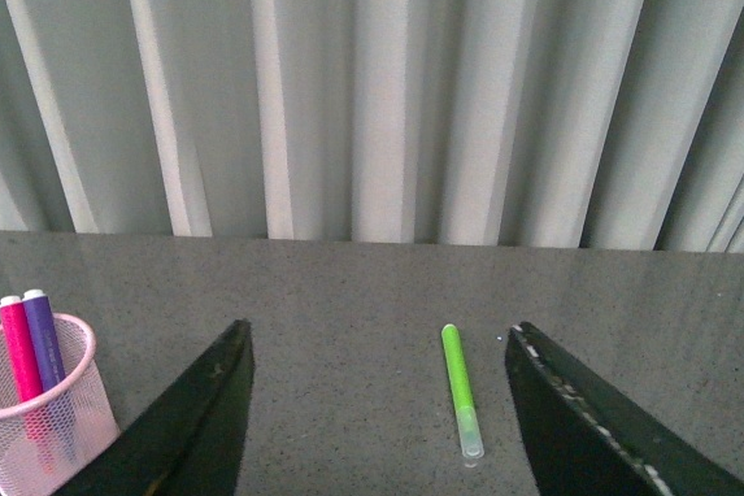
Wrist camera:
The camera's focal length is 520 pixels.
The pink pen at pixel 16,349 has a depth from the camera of 339mm.
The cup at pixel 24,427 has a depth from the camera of 304mm.
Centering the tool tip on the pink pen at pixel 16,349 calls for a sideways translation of 216mm left.
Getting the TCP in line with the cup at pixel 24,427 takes 190mm left and 189mm down.
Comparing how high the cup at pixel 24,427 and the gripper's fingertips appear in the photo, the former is lower.
